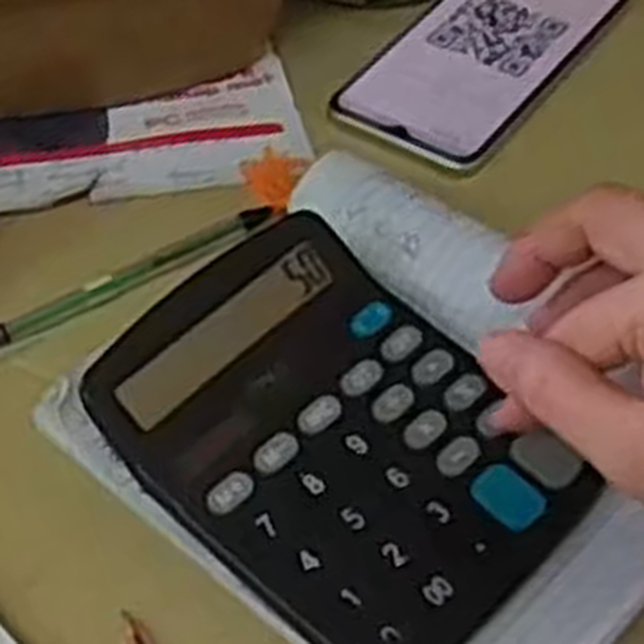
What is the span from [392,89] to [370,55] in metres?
0.037

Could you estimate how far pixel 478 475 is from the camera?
0.430 metres

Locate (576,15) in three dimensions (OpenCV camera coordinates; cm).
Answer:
(11.8, -14.3, 62.0)

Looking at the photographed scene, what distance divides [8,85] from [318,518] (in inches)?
10.36

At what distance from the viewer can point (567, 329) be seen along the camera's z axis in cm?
37.8

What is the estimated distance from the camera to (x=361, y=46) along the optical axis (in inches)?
24.20

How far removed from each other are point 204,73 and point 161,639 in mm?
283

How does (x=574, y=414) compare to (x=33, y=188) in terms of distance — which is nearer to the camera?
(x=574, y=414)

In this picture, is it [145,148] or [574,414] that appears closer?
[574,414]

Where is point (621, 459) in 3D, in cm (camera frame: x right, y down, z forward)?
(8.0, 3.7, 35.7)

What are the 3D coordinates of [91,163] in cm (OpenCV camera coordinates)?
(-9.9, -6.8, 55.3)

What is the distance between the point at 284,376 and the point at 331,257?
0.174ft

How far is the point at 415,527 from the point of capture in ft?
1.361

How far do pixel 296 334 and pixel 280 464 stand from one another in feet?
0.170

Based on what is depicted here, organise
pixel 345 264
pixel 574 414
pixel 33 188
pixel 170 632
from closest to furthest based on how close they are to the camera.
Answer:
pixel 574 414
pixel 170 632
pixel 345 264
pixel 33 188

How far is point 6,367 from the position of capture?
47.5cm

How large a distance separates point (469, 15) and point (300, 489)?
0.962 ft

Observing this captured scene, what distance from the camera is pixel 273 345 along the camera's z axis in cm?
44.8

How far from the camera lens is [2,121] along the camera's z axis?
572mm

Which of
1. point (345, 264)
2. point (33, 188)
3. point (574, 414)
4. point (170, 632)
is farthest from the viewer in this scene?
point (33, 188)

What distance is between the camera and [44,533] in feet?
1.409

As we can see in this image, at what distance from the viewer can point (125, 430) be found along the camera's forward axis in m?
0.419
